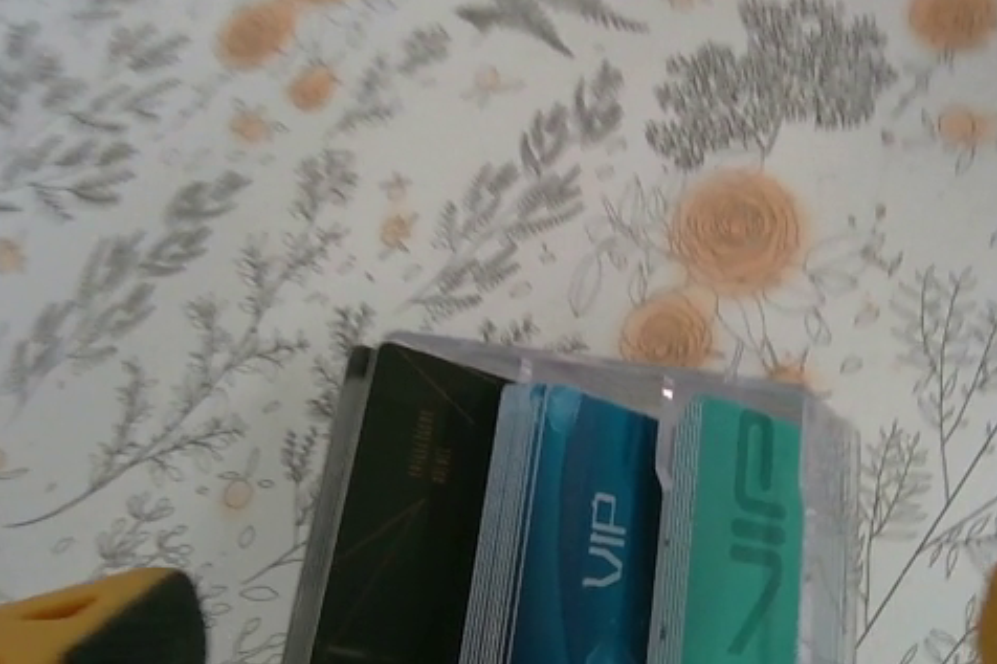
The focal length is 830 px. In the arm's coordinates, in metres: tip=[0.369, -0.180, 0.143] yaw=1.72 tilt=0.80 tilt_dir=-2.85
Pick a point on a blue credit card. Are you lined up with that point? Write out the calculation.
Blue credit card: pixel (591, 539)
Spot straight below the gripper: (650, 601)
Offset right in the image ≈ -0.013 m
Offset up in the image ≈ 0.014 m
Image right, in the arm's axes = (cos(yaw), sin(yaw)) = (cos(1.72), sin(1.72)) = (-0.149, 0.989)
Image up, in the arm's axes = (-sin(yaw), cos(yaw)) = (-0.989, -0.149)
Move = offset right × image right + offset up × image up = -0.013 × (-0.149, 0.989) + 0.014 × (-0.989, -0.149) = (-0.012, -0.015) m
Goal = tip + move = (0.369, -0.180) + (-0.012, -0.015) = (0.357, -0.195) m
Length of the move = √((-0.012)² + (-0.015)²) = 0.019 m
Lined up (within 0.02 m)? 0.019 < 0.02, so yes
